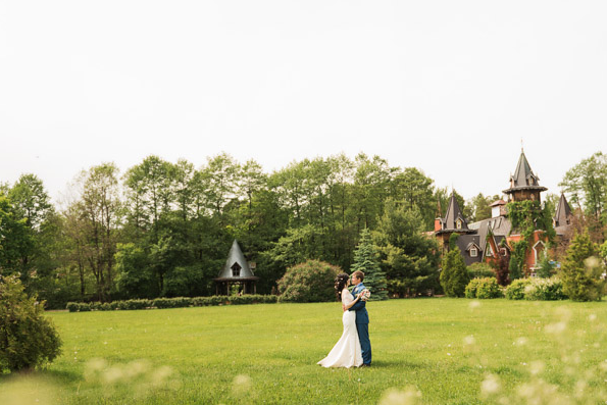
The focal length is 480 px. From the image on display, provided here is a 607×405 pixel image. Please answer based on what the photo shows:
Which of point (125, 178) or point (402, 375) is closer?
point (402, 375)

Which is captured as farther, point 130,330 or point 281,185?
point 281,185

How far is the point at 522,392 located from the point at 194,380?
7120 millimetres

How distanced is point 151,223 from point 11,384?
3931 centimetres

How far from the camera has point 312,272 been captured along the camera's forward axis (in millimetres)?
38074

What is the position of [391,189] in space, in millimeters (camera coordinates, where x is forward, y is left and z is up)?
(55496, -10328, 1517)

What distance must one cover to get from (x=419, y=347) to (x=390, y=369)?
2696mm

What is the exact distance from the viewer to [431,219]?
61272 mm

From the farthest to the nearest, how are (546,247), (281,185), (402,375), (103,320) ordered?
(281,185), (546,247), (103,320), (402,375)

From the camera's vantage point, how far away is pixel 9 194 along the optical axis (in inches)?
1895

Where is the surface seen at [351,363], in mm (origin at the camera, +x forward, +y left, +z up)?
(9413, -970, -3253)

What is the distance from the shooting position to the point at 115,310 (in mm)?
36069

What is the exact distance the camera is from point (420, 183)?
62.9 meters

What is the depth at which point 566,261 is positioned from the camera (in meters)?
25.2

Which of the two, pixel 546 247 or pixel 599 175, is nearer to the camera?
pixel 546 247

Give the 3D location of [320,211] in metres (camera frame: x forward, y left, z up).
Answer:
(50.14, -1.89, -1.01)

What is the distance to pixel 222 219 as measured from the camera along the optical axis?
2008 inches

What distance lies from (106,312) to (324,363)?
27867mm

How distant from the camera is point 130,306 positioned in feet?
121

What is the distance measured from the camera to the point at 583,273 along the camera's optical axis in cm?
2405

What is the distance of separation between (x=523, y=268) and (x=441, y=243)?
824 centimetres

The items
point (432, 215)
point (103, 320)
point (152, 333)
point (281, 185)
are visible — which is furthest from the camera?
point (432, 215)

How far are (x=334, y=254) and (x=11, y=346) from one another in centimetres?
4047
